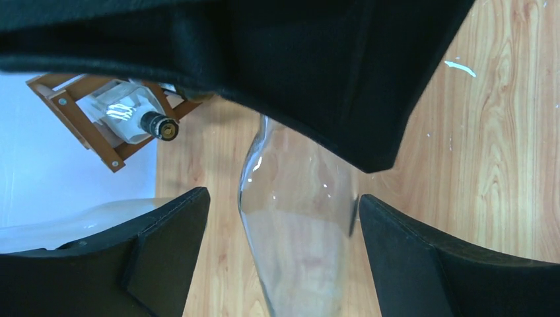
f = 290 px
Distance of the spot at pixel (37, 132) from the lens?
a. 243 millimetres
b. 503 millimetres
b
Distance of the spot at pixel (240, 133) from the lens?
a. 482 millimetres
b. 127 millimetres
c. 937 millimetres
d. 248 millimetres
a
Distance of the spot at pixel (378, 261) from the lens?
a. 118 millimetres
b. 63 millimetres
a
Distance of the spot at pixel (77, 207) from the lens?
a. 128 millimetres
b. 265 millimetres
c. 62 millimetres
d. 549 millimetres
d
Distance of the spot at pixel (498, 229) from the lens?
a. 262 millimetres
b. 421 millimetres
c. 678 millimetres
a
Distance of the spot at pixel (402, 33) from the lens?
a. 70 millimetres
b. 33 millimetres
a
